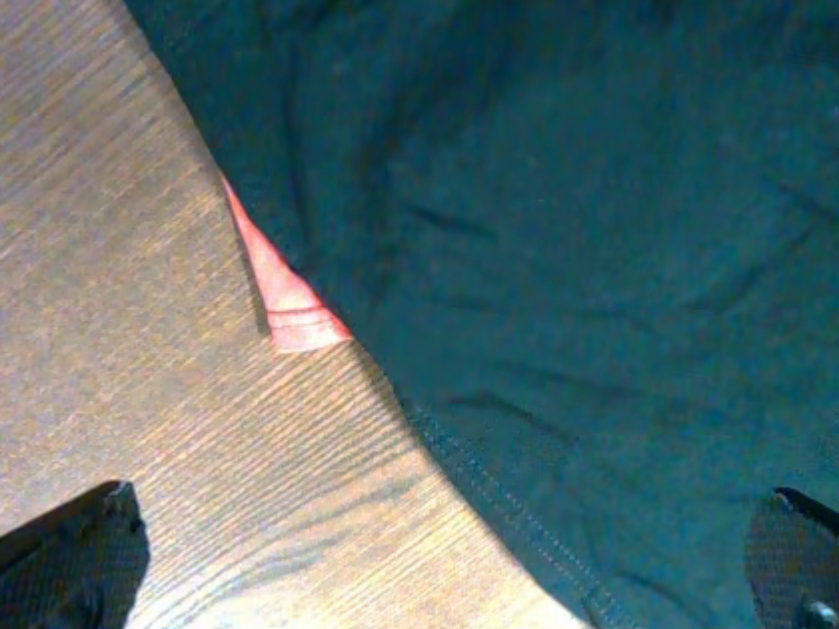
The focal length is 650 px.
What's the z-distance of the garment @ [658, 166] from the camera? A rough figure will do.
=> roughly 23 centimeters
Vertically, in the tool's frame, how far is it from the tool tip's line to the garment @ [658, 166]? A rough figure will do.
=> up by 1 centimeter
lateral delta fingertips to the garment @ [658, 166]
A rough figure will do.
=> right by 8 centimeters
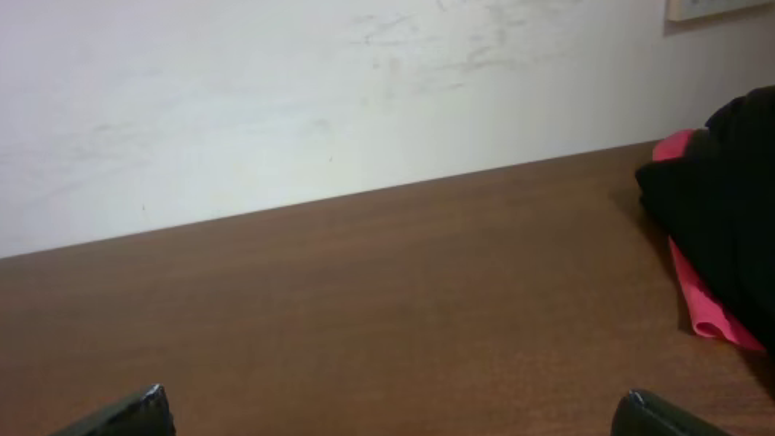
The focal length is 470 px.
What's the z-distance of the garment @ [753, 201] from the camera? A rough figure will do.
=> roughly 38 centimeters
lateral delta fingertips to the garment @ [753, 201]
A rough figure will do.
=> right by 29 centimeters
